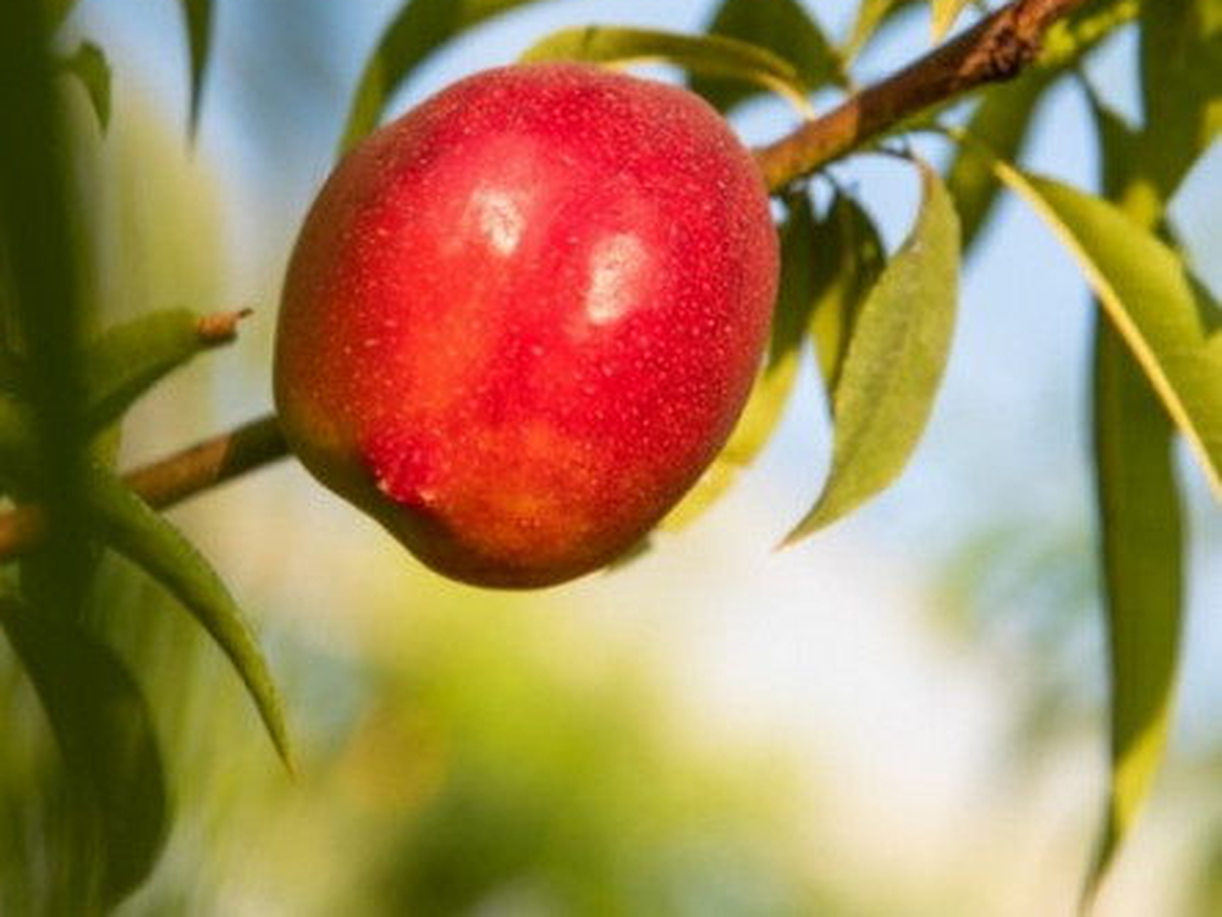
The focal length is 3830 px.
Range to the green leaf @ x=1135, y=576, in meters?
The depth is 0.587 metres.
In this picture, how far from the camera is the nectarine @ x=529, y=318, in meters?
0.489 metres.
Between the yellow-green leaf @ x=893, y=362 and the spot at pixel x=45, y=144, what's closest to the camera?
The spot at pixel x=45, y=144, by the look of it.
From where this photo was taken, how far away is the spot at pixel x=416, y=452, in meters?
The spot at pixel x=416, y=452 sits about 0.488 metres away.
